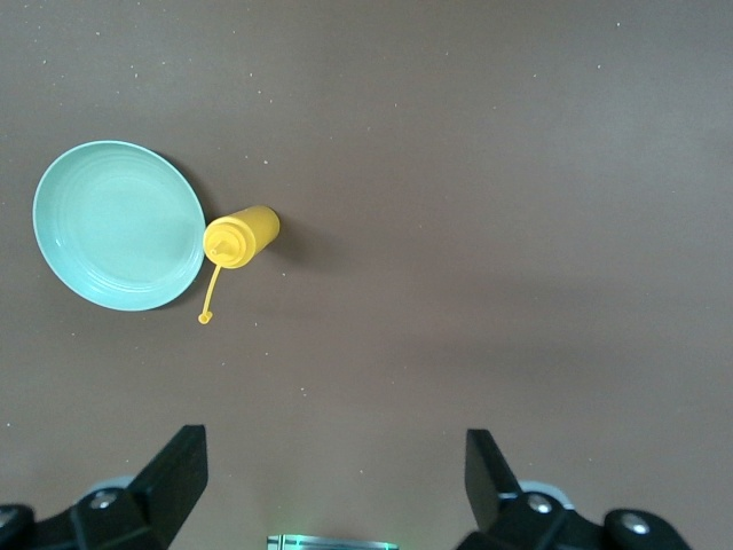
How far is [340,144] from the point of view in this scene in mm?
511

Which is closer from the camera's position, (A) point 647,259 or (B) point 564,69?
(B) point 564,69

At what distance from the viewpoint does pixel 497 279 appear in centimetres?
55.3

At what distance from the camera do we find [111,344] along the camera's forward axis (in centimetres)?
57.2

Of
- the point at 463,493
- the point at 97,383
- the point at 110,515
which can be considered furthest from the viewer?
the point at 463,493

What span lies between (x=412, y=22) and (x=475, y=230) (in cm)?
24.3

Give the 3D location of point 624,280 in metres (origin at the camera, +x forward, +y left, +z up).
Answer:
(0.556, -0.323, -0.004)

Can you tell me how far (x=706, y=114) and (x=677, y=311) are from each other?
0.240 metres

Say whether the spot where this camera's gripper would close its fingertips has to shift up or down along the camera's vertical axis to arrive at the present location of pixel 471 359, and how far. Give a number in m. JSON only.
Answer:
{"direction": "down", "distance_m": 0.048}

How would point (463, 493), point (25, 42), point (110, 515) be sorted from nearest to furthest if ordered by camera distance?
point (110, 515) → point (25, 42) → point (463, 493)

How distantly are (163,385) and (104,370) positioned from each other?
0.078 metres

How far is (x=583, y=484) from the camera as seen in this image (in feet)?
2.076

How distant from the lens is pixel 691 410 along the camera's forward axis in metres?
0.604

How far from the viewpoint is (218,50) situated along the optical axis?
485 mm

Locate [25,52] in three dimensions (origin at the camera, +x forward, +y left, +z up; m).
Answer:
(0.484, 0.378, 0.247)

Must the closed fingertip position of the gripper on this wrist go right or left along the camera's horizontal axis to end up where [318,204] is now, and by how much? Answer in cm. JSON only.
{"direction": "left", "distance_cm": 4.9}

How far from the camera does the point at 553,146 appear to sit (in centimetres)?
51.4

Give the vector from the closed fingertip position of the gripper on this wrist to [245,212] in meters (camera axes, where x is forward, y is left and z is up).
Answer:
(0.285, 0.115, 0.125)

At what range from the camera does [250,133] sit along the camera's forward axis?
50.7 cm

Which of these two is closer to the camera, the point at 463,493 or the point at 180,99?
the point at 180,99

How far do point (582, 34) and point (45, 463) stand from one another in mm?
879

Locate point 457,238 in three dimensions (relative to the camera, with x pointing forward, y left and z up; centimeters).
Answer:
(54.0, -10.7, 4.6)

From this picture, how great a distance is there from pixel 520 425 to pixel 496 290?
0.200 meters

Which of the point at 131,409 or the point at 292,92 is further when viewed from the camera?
the point at 131,409

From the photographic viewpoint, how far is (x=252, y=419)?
0.601 meters

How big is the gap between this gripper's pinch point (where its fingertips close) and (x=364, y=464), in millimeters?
500

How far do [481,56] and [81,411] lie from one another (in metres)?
0.678
